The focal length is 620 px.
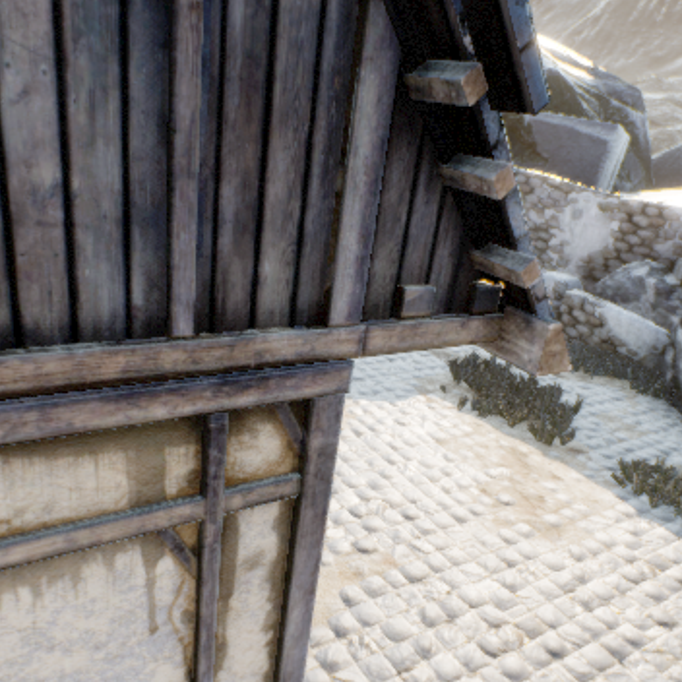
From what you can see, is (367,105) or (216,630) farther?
(216,630)

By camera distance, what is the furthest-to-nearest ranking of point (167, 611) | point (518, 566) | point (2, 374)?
1. point (518, 566)
2. point (167, 611)
3. point (2, 374)

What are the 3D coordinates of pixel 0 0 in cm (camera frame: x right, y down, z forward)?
(-78, -77, 153)

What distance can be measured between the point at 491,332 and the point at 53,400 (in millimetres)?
1822

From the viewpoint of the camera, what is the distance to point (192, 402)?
2.08 meters

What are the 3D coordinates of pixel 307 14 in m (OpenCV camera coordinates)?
(-0.09, -0.95, 1.91)

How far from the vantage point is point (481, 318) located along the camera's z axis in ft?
8.98

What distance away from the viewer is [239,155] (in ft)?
6.41

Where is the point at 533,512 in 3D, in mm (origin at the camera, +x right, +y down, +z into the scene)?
(2201, 1966, 6842)

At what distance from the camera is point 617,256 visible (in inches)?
504

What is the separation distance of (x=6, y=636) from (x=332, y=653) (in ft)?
10.4

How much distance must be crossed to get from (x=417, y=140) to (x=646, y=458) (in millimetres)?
7721

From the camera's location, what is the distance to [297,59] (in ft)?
6.38

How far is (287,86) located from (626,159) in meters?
21.0

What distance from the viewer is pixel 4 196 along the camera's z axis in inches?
65.4

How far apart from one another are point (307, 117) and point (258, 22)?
294 millimetres

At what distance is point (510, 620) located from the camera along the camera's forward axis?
17.1 ft

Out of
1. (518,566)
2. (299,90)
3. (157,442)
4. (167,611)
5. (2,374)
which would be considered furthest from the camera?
(518,566)

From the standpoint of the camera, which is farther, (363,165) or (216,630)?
(216,630)

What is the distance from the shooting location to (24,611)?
2075mm

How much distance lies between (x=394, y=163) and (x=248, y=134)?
0.57 metres

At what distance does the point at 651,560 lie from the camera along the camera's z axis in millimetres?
6264

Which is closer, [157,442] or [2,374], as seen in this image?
[2,374]
